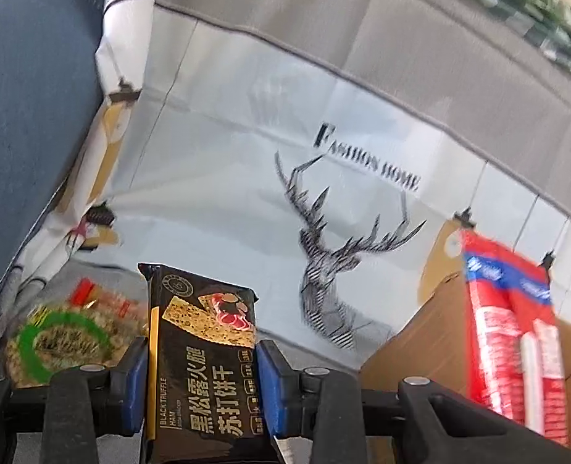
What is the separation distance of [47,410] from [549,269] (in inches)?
26.07

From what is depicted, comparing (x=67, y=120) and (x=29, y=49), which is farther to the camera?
(x=67, y=120)

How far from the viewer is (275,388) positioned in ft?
0.367

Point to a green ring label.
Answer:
[62,342]

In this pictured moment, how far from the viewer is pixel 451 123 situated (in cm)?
50.6

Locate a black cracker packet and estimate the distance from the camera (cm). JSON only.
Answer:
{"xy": [201, 370], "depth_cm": 13.3}

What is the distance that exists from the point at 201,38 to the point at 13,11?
0.198 meters

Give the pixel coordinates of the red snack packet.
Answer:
[511,336]

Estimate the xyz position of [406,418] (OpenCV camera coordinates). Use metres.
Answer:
(0.027, 0.039, 0.089)

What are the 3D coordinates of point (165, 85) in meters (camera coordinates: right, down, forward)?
(-0.114, -0.145, 0.425)

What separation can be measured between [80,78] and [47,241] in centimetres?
12.8

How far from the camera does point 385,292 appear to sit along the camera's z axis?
0.507 metres

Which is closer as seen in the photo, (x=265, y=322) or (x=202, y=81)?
(x=265, y=322)

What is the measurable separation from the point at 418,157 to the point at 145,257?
0.317 metres

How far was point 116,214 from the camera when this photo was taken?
0.410 metres

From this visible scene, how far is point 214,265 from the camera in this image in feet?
1.362

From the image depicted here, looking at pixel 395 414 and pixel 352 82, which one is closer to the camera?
pixel 395 414

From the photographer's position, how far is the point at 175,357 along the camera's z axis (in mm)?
133

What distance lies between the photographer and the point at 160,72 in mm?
421

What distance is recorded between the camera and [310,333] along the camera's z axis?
409mm
